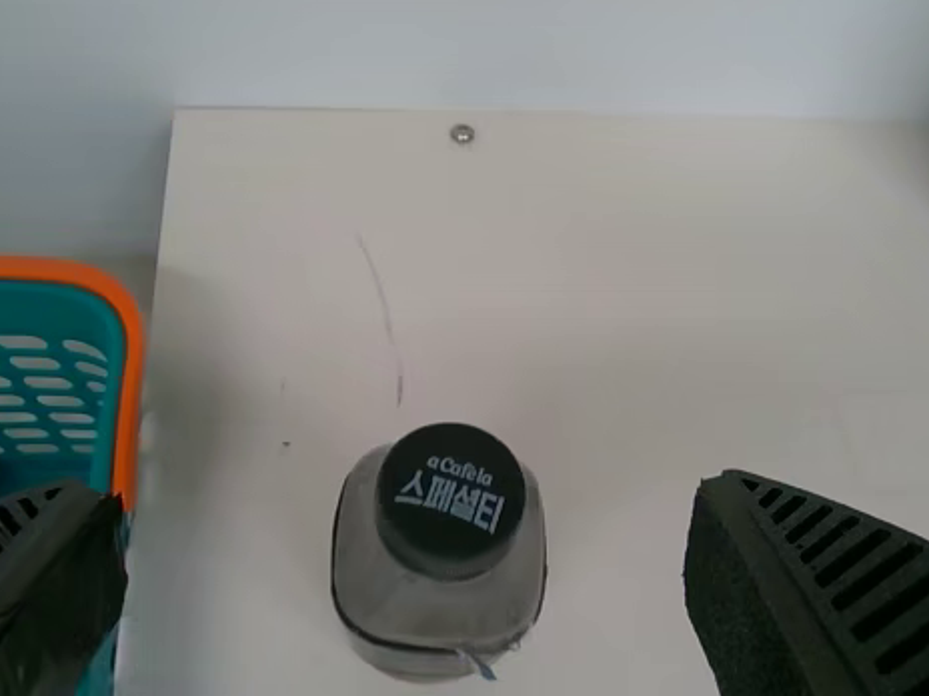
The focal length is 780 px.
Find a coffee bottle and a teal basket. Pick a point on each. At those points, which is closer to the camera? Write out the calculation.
Coffee bottle: at (435, 597), depth ~ 21.1 cm
Teal basket: at (115, 371), depth ~ 32.0 cm
Comparison: 21.1 < 32.0
Closer: coffee bottle
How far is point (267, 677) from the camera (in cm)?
33.3
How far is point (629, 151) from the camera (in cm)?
46.9
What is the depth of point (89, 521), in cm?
10.3
